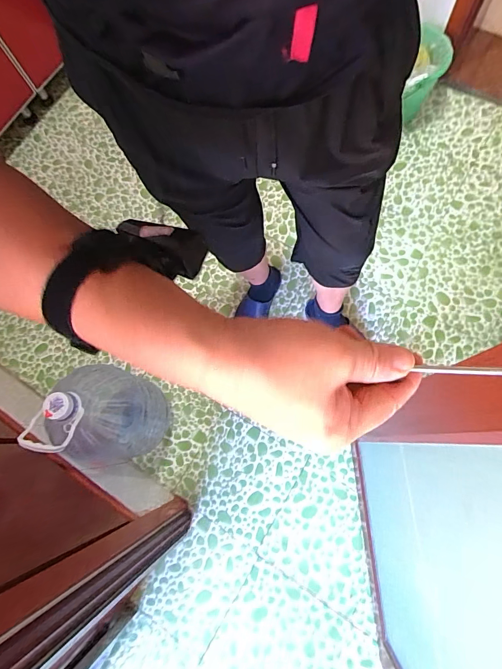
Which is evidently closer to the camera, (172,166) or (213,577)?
(172,166)

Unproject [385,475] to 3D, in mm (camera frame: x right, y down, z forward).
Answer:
(278, 293, 751)

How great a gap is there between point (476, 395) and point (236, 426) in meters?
0.820

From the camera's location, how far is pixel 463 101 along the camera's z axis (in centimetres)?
129.7

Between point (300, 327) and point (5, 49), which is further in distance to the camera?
point (5, 49)

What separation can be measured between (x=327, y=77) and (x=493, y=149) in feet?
4.033

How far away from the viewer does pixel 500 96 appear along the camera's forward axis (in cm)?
128.5

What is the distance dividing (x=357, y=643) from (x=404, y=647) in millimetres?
253

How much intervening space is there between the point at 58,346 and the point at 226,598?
35.36 inches

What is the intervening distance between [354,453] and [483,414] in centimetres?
73.8

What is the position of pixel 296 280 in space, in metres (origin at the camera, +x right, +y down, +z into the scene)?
(0.154, -0.181, 1.225)

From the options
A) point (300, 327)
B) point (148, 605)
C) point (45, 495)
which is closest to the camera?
point (300, 327)

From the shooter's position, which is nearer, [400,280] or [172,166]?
[172,166]

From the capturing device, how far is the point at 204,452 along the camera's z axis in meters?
1.098

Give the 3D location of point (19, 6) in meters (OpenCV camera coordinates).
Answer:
(-0.817, -1.158, 1.278)

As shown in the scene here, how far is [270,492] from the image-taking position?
41.31 inches

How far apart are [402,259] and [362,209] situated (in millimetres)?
678

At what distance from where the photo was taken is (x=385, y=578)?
0.781m

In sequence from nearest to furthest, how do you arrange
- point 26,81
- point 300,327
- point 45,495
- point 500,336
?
point 300,327
point 45,495
point 500,336
point 26,81

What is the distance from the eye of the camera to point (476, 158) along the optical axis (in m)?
1.251

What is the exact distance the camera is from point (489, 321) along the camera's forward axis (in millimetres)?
1116

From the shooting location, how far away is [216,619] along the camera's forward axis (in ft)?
3.117

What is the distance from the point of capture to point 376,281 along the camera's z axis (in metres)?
1.198
